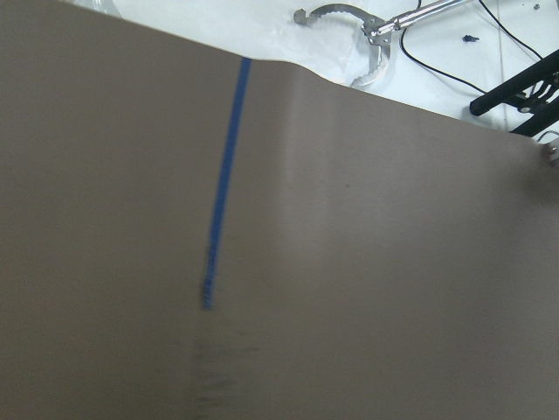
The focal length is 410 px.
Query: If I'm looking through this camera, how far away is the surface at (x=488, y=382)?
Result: Roughly 375 millimetres
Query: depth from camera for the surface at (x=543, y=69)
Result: Roughly 513 millimetres
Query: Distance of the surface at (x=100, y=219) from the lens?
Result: Roughly 339 millimetres
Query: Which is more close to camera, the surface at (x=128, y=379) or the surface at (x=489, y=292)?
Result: The surface at (x=128, y=379)
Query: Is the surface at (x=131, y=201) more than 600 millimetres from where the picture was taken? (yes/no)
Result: No
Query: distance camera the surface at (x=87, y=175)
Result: Roughly 348 millimetres
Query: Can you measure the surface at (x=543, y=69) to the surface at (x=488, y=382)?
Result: Roughly 392 millimetres
